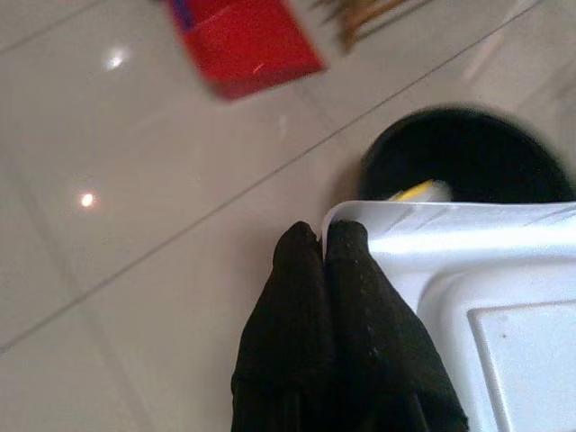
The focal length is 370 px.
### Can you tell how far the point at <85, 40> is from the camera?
78.8 cm

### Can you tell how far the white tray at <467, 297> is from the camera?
11.5 cm

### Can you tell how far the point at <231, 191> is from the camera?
65.1 cm

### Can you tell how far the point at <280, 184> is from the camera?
65.1 cm

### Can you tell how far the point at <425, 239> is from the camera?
11.6 cm

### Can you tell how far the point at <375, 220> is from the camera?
10.5 cm

